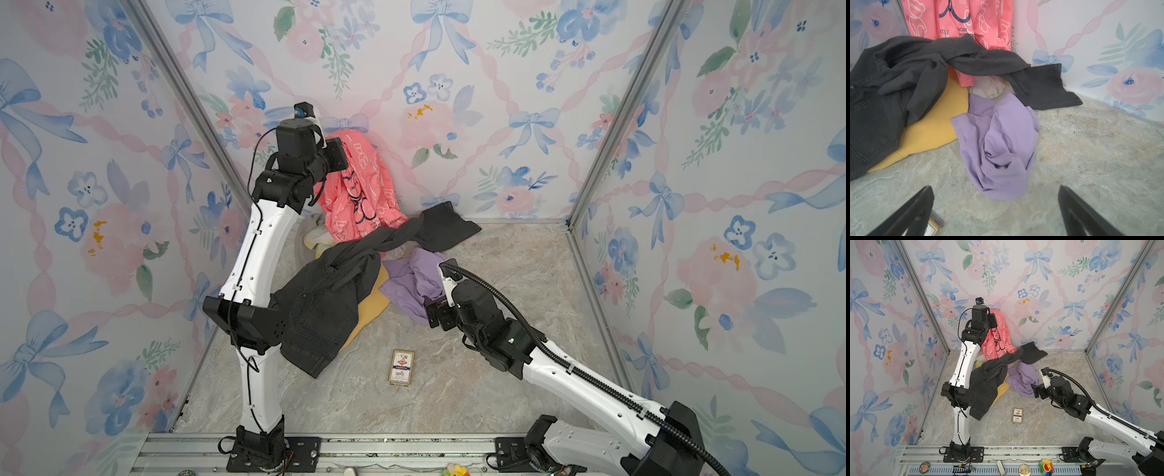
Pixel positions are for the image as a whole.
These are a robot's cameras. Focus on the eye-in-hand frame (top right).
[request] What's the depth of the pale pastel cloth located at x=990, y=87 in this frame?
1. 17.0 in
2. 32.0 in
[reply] 1
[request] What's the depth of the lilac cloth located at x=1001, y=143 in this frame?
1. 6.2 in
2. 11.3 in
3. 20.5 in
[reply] 2
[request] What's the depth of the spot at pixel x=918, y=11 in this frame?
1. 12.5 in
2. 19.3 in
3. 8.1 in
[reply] 1
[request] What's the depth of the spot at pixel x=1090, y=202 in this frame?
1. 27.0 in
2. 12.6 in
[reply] 2
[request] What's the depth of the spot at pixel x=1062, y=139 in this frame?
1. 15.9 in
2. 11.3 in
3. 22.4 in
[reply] 1
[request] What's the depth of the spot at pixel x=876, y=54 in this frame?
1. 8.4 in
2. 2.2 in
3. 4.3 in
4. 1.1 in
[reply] 1
